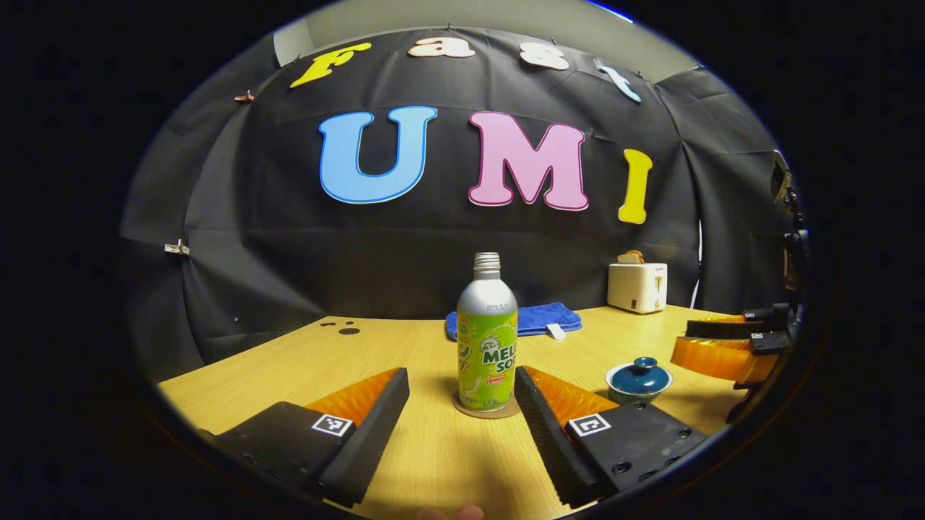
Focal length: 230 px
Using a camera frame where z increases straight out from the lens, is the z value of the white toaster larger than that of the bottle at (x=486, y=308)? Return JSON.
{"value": "yes"}
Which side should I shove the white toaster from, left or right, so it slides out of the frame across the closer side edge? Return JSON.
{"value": "left"}
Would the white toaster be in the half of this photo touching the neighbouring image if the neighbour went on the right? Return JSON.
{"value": "yes"}
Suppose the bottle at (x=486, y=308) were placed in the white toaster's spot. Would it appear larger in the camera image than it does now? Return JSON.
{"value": "no"}
